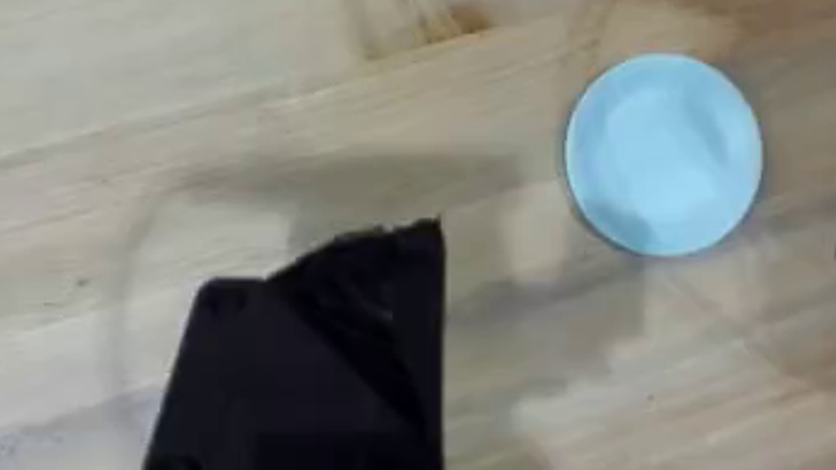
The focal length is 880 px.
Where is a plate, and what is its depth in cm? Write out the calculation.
Position in the image: (662, 141)
Edges: (663, 54), (663, 255)
Apparent size = 255 - 54 = 201 px
Real size ~ 11.4 cm
Depth = focal length * real size / apparent size = 880 * 11.4 / 201 = 49.9 cm
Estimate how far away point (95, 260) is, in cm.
47.0
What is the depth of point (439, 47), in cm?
49.5
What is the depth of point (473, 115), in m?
0.496
